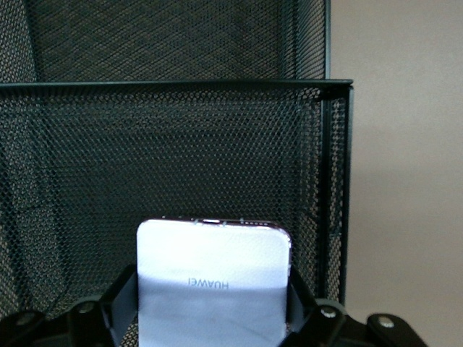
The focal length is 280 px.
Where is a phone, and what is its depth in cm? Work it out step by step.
Pixel: (214, 275)
Endpoints: (138, 282), (287, 282)
Apparent span = 287 - 138 = 149 px
True span ≈ 7.4 cm
Distance = focal length * true span / apparent span = 280 * 7.4 / 149 = 13.9 cm
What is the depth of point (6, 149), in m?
0.224
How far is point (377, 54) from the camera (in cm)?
28.7
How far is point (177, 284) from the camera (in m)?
0.137
